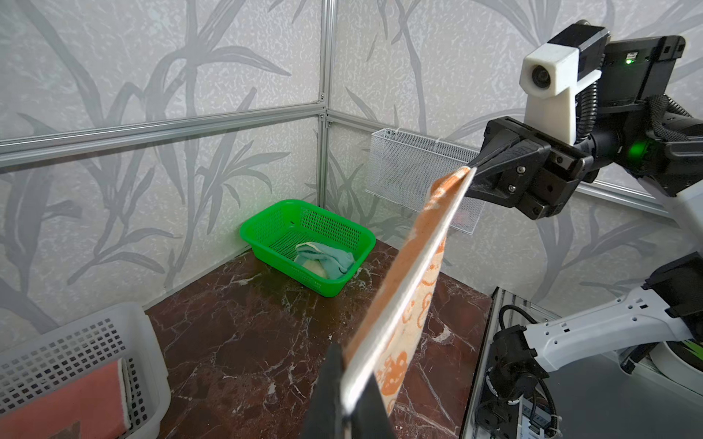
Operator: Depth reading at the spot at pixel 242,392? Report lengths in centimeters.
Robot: The distance from the camera to the spot at pixel 242,392 is 48.9 cm.
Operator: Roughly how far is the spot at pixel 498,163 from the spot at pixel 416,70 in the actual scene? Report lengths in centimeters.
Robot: From the spot at pixel 498,163 to the spot at pixel 416,70 it is 57.4 cm.
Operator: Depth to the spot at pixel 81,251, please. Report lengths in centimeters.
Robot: The spot at pixel 81,251 has a depth from the camera of 49.7 cm.
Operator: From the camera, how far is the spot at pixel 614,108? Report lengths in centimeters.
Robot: The camera sees the spot at pixel 614,108 at a depth of 24.5 cm.
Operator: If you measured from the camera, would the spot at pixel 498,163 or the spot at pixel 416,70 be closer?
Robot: Checking the spot at pixel 498,163 against the spot at pixel 416,70, the one with less depth is the spot at pixel 498,163.
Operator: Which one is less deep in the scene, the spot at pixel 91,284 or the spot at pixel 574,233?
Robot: Between the spot at pixel 91,284 and the spot at pixel 574,233, the one that comes first in depth is the spot at pixel 91,284.
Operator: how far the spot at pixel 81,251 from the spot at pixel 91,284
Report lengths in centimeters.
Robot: From the spot at pixel 81,251 to the spot at pixel 91,284 it is 7.9 cm.
